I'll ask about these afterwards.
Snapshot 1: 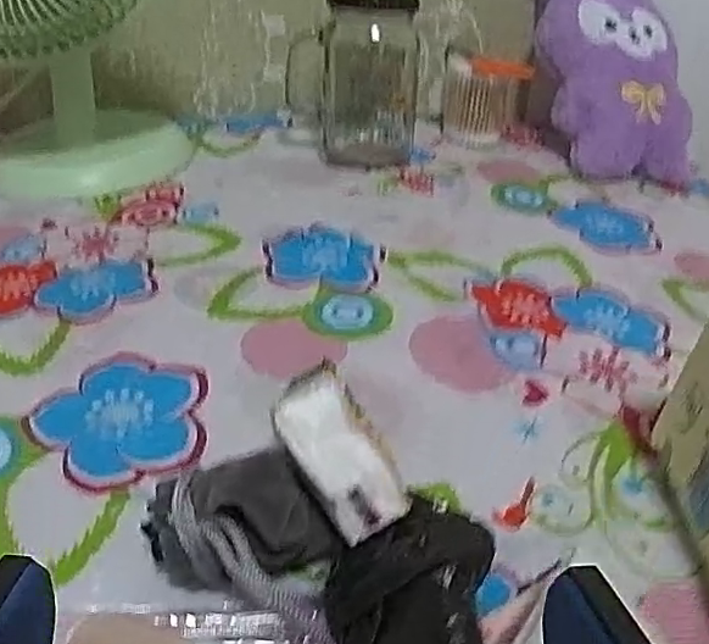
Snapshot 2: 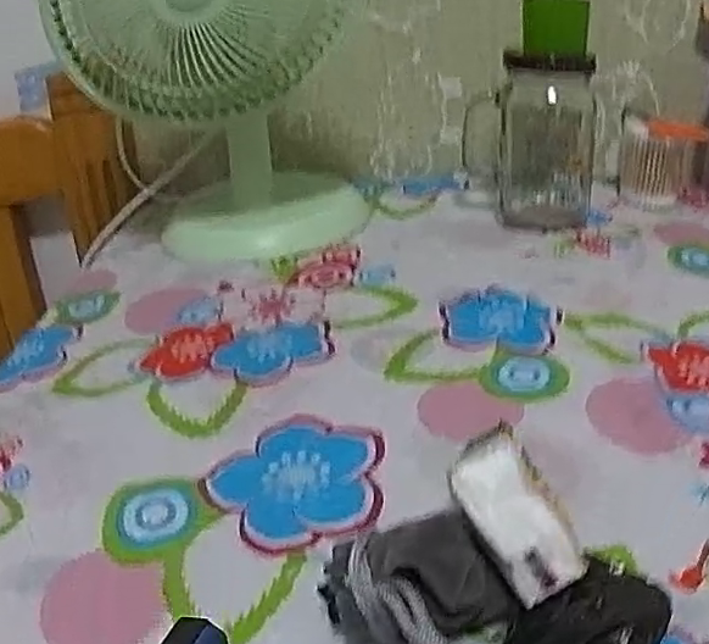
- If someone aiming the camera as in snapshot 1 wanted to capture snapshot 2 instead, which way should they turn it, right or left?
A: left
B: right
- A
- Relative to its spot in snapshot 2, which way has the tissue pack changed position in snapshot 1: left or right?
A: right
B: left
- B
